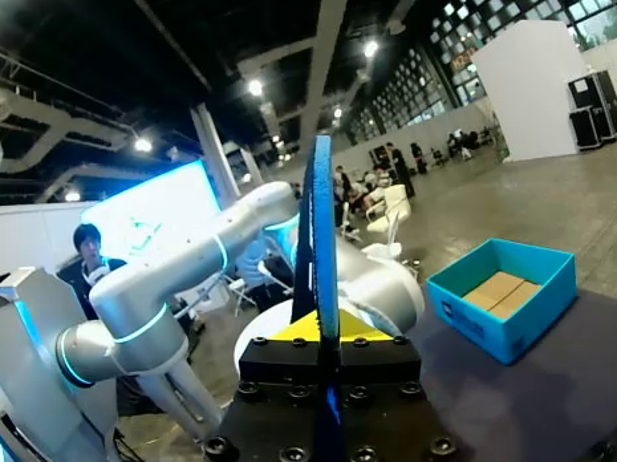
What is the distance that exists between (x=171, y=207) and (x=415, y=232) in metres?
3.56

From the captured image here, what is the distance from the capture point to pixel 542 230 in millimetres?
2197

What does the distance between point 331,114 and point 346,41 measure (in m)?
1.98

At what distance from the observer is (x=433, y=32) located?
5473 millimetres

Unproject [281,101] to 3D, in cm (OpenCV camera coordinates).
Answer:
(-71.7, -324.1, 649.8)

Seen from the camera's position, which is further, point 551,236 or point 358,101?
point 358,101

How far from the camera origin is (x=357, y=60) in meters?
6.14

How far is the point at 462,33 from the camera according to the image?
185.46 inches

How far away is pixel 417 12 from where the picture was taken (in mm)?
4960

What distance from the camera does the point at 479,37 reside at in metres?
4.35

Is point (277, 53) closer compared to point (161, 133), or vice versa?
point (277, 53)

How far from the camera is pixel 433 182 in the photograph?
6.24 meters

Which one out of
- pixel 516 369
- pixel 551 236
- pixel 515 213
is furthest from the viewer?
pixel 515 213

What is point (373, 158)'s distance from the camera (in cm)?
668.9

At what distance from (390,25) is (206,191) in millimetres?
6192

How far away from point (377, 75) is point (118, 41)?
6.18 metres

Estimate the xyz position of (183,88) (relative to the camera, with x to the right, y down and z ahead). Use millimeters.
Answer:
(-2730, -2948, 4964)

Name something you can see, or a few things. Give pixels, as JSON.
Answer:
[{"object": "insole", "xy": [323, 215]}]
